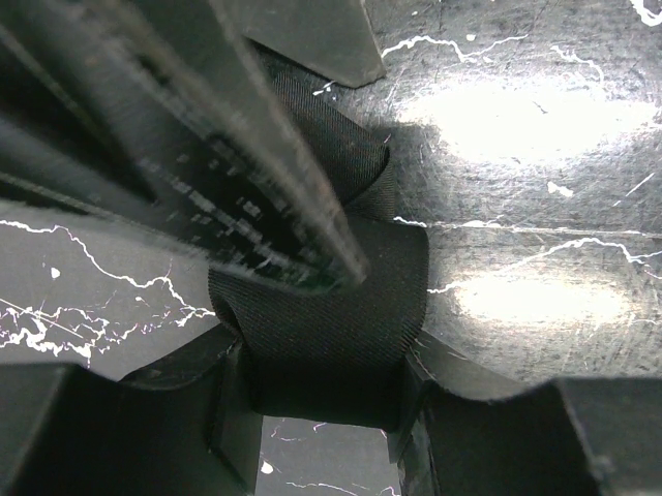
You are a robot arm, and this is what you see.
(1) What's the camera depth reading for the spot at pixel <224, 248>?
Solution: I'd estimate 6.5 cm.
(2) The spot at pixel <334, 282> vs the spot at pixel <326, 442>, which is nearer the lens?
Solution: The spot at pixel <334, 282>, it seems.
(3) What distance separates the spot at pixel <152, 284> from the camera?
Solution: Looks like 16.6 cm.
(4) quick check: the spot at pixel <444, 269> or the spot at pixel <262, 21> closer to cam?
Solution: The spot at pixel <262, 21> is nearer the lens.
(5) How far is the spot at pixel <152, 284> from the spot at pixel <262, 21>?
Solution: Around 10.9 cm.
